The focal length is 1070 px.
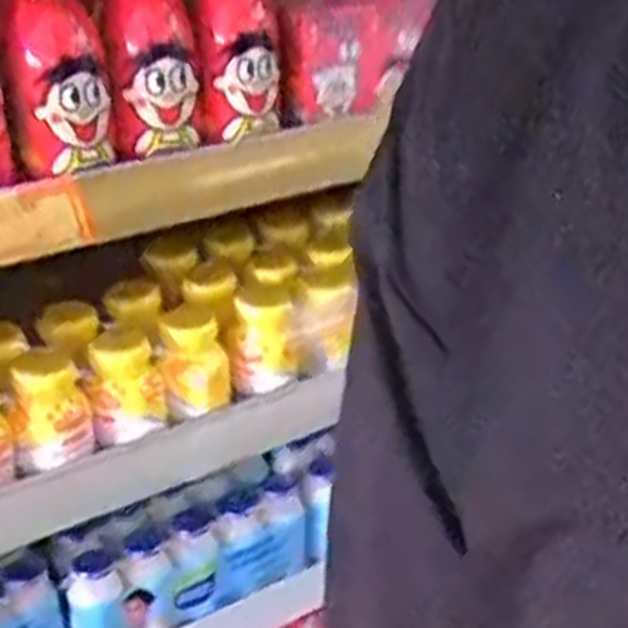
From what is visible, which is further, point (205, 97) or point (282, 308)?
point (282, 308)

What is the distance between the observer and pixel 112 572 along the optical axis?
824 mm

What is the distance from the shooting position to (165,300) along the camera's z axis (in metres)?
0.860

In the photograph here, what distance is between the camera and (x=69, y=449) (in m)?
0.753

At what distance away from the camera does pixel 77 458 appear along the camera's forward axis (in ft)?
2.485

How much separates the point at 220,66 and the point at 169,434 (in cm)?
26.5

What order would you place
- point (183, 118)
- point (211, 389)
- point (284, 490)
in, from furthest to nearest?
point (284, 490), point (211, 389), point (183, 118)

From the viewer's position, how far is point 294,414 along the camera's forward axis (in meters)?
0.861

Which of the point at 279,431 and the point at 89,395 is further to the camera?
the point at 279,431

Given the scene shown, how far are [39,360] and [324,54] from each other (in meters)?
0.291

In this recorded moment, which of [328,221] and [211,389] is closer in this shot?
[211,389]

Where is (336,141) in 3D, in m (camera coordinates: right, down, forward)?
(0.017, -0.126, 0.806)

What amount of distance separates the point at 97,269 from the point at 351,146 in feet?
0.699

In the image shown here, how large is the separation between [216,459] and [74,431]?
0.123 meters

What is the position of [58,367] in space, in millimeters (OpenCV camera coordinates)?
(-175, 37, 742)

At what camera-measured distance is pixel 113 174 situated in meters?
0.694

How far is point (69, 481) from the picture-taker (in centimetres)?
75.2

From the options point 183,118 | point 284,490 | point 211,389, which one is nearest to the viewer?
point 183,118

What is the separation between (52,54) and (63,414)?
0.787 feet

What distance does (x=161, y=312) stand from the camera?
2.766ft

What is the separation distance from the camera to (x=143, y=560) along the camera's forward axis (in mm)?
841

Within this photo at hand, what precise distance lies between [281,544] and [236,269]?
9.42 inches

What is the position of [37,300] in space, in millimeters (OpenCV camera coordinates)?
(-200, -9, 788)
